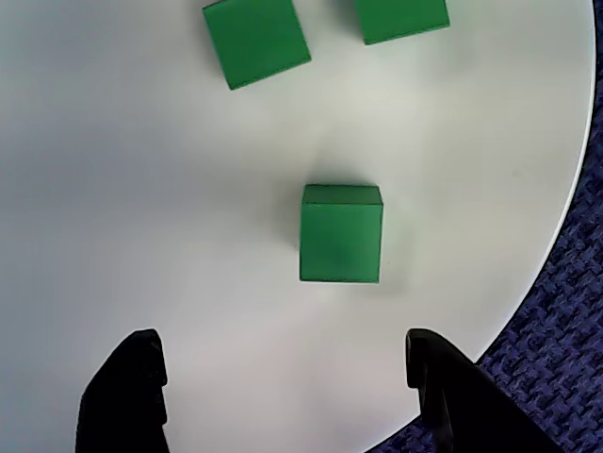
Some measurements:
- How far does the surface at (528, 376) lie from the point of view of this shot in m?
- 0.154 metres
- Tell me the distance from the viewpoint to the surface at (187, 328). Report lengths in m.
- 0.151 metres
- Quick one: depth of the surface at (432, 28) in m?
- 0.124 metres
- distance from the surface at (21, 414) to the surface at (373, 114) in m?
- 0.175 metres
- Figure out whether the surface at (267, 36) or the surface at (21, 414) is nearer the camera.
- The surface at (267, 36)
